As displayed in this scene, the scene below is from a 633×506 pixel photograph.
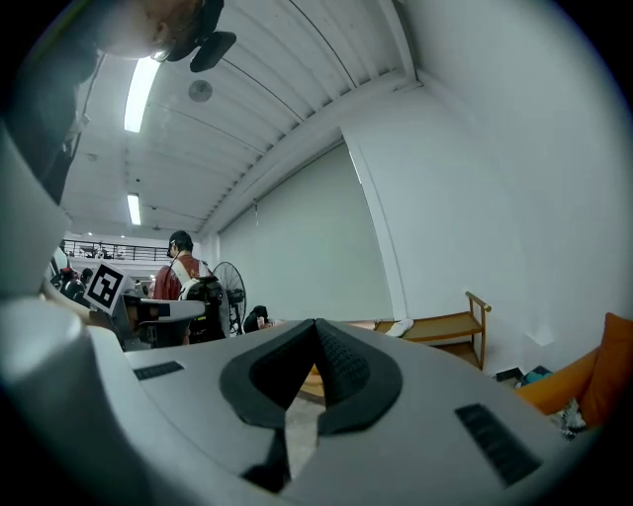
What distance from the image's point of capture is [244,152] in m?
1.770

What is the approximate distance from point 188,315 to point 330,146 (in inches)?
76.26

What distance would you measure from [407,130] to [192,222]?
14.517ft

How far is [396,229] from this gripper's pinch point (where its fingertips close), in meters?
1.095

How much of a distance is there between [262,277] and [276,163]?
5.284 ft

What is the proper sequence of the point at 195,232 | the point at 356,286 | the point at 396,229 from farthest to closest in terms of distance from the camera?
the point at 195,232, the point at 356,286, the point at 396,229

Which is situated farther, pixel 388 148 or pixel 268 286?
pixel 268 286

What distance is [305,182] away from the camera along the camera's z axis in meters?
1.757

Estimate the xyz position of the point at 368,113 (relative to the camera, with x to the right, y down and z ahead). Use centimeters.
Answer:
(50.0, -135.0, 114.2)

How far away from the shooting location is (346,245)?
140.8cm

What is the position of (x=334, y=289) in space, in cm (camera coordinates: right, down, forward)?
(16.6, 40.5, 145.8)

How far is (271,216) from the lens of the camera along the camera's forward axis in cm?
207.5

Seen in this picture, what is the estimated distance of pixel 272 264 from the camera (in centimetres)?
201.0

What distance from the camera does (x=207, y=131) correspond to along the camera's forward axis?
4.197 feet

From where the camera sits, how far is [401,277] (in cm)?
97.9

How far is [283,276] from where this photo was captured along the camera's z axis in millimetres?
1876

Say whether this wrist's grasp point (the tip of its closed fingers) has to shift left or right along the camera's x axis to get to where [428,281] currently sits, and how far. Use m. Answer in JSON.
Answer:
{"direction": "right", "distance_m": 0.759}

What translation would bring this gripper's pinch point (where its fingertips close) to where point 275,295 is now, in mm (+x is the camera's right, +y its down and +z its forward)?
(-580, 600, 1855)

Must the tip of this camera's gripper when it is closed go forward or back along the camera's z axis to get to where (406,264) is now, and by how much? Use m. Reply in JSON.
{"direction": "forward", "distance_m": 0.861}

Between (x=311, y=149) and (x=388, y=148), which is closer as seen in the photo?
(x=388, y=148)

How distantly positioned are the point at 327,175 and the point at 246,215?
1688 mm

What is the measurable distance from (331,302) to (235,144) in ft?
7.535

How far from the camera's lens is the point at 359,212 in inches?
53.20

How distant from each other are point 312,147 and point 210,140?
4.353 ft

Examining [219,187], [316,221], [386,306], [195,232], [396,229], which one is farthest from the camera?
[195,232]

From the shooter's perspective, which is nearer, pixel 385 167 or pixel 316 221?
pixel 385 167

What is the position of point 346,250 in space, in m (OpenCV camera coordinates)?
(0.271, 0.018, 1.406)
